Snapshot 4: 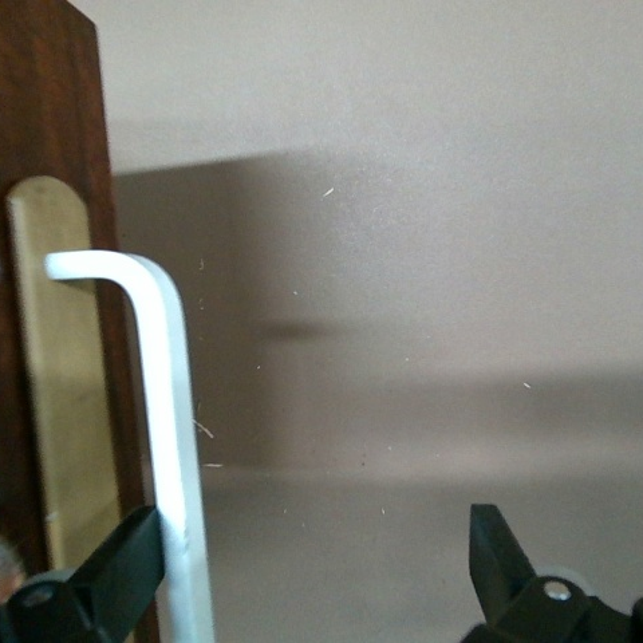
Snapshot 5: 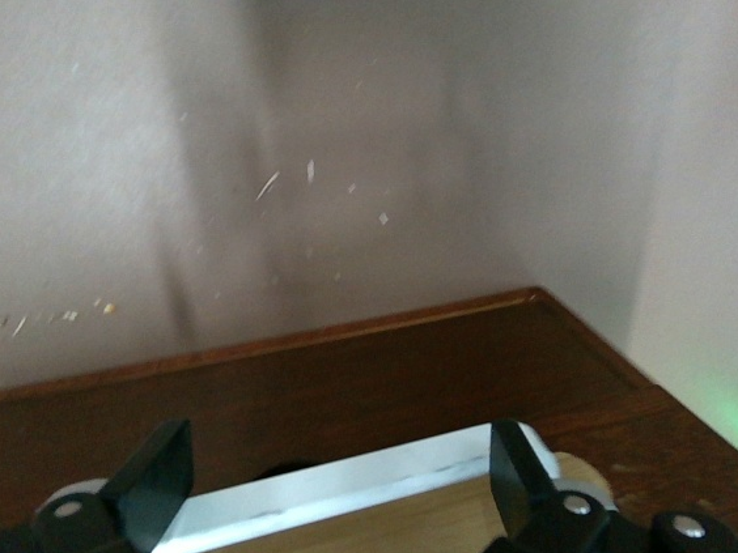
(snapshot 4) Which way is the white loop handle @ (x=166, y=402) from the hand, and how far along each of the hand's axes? 0.040 m left, 0.044 m up, 0.020 m back.
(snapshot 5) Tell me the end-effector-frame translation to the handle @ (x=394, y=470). 0.018 m right, 0.009 m down, 0.003 m back.
